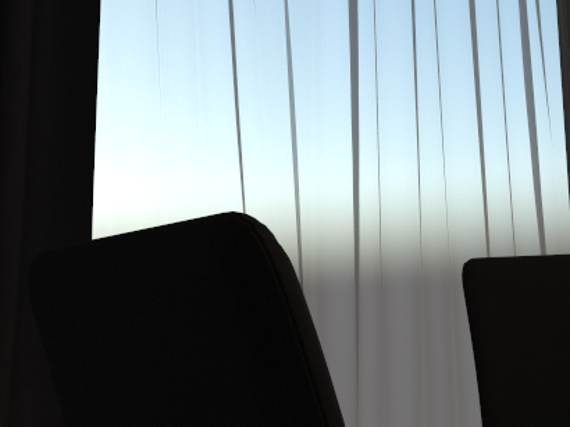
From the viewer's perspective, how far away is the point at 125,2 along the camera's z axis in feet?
10.7

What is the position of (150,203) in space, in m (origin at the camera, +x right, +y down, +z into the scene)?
(-0.33, -0.03, 3.20)

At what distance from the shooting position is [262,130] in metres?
3.41

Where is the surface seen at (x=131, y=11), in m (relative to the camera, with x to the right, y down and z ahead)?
(-0.39, -0.52, 3.25)

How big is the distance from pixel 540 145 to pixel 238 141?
46.0 inches

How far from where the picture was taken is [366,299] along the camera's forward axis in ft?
11.7

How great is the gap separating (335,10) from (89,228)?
3.50ft

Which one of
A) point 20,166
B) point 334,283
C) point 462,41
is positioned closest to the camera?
point 20,166

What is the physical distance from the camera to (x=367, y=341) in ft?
11.7

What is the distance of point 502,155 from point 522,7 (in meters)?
0.50

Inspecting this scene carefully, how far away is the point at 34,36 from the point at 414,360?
1.42 metres

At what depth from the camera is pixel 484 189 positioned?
12.4ft

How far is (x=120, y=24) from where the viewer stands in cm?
326

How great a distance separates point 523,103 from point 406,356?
937 mm

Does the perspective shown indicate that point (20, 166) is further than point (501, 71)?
No

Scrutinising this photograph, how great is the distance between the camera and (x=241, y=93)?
343 cm

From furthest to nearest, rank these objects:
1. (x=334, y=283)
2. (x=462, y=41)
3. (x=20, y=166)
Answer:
(x=462, y=41), (x=334, y=283), (x=20, y=166)

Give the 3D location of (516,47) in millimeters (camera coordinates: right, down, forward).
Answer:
(755, -543, 3939)

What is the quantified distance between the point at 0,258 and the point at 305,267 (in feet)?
3.03

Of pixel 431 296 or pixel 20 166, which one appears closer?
pixel 20 166

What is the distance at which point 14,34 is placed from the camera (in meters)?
2.87

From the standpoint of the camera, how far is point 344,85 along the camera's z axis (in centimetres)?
354

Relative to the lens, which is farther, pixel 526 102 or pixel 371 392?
pixel 526 102
